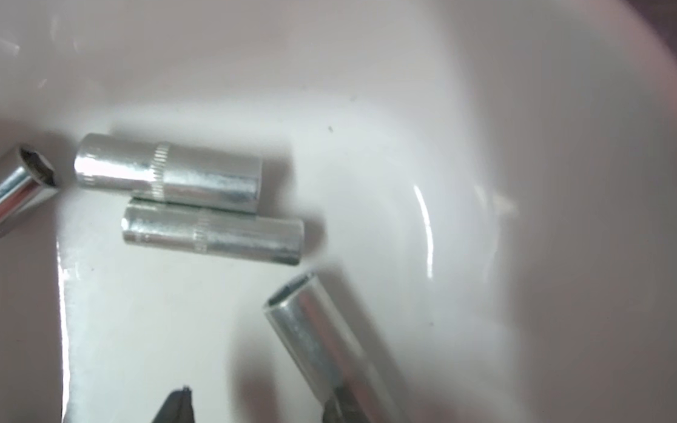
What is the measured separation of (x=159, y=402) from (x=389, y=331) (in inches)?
2.69

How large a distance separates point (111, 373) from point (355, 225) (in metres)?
0.080

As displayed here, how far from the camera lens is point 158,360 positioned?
4.39 inches

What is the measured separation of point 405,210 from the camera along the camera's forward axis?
0.398ft

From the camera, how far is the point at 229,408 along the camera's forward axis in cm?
11.6

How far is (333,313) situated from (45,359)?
0.083 metres

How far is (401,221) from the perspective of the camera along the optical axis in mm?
122

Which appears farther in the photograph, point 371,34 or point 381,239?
point 381,239

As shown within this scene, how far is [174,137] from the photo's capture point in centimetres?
10.8

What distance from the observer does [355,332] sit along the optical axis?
12.1 cm

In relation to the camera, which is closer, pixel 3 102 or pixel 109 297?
pixel 3 102

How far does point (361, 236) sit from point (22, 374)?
104 millimetres

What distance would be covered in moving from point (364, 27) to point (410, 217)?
0.053 m

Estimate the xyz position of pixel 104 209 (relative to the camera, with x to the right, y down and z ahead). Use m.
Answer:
(-0.067, 0.000, 0.107)

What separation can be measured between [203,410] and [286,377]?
0.082 ft

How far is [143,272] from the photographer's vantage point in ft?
0.361

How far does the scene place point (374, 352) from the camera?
0.401 feet

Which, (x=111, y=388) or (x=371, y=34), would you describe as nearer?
(x=371, y=34)

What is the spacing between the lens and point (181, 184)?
4.00 inches

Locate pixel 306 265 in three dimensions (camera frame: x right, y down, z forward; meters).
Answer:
(-0.010, 0.014, 0.118)

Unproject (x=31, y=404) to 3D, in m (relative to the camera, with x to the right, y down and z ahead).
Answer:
(-0.087, 0.052, 0.104)
